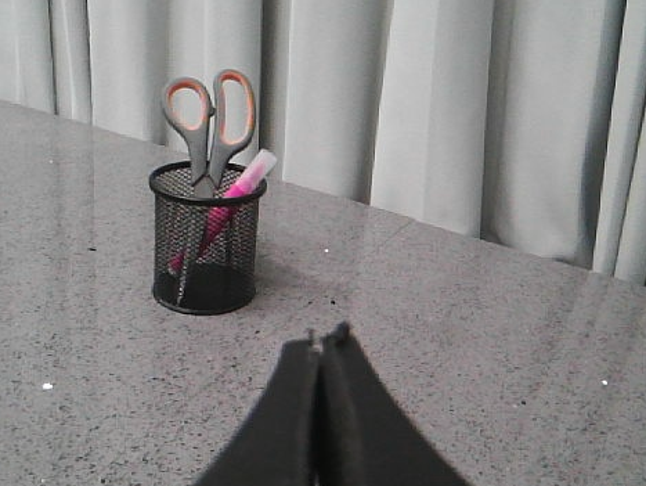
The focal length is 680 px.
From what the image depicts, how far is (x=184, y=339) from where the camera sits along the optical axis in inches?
19.38

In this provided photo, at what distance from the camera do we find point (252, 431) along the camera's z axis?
3.32 inches

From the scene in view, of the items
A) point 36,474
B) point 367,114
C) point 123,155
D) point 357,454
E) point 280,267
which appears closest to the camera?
point 357,454

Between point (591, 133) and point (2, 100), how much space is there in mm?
837

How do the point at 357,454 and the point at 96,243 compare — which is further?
the point at 96,243

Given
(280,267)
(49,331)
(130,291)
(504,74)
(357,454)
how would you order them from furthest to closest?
(504,74) > (280,267) > (130,291) > (49,331) > (357,454)

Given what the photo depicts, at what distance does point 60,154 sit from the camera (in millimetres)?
821

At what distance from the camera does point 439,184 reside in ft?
2.320

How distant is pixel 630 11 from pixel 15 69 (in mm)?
817

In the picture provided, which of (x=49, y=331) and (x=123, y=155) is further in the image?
(x=123, y=155)

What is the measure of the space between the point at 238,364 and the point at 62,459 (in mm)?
128

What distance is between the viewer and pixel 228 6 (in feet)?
2.439

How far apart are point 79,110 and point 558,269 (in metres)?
0.660

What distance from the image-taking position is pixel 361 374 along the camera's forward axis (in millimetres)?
98

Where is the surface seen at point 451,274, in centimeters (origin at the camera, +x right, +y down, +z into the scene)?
(11.9, 2.9, 63.0)

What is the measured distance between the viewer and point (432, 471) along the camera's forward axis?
7.5 cm

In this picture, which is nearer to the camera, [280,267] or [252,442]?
[252,442]

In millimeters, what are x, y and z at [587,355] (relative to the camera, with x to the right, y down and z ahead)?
(203, 86, 528)

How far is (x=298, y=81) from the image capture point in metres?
0.751

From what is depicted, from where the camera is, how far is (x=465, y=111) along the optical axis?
26.55 inches

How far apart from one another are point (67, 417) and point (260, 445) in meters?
0.368

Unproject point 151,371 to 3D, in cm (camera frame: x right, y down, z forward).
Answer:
(-11.3, 8.5, 45.5)
